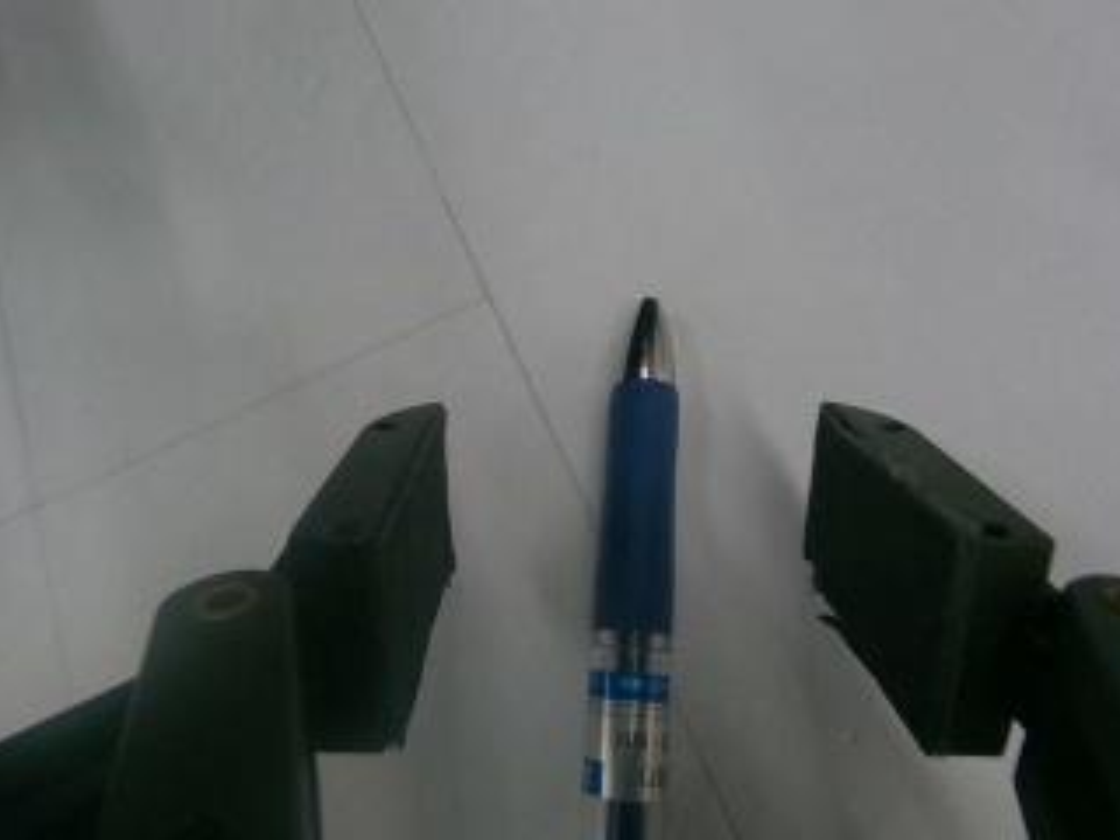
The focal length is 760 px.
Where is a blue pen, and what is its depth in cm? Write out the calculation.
Position in the image: (631, 572)
Edges: (599, 567), (672, 571)
Apparent span = √((672 - 599)² + (571 - 567)²) = 73 px
Actual span ≈ 1.1 cm
Distance from the camera = focal length · actual span / apparent span = 760 · 1.1 / 73 = 11.5 cm
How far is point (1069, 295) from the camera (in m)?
0.123
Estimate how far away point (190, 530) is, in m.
0.133
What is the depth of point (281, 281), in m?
0.146
